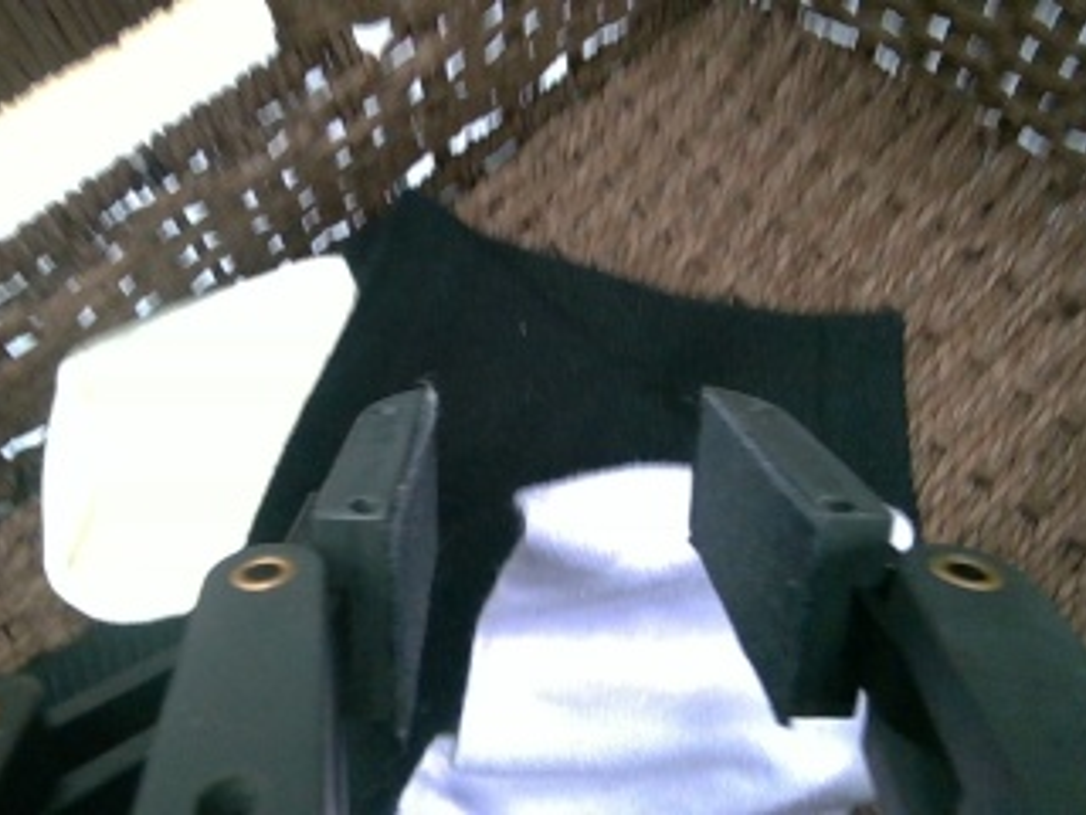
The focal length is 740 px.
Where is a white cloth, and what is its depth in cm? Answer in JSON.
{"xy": [181, 395], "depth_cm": 17.2}
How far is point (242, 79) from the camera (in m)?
0.157
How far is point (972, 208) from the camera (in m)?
0.195
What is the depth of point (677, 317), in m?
0.172
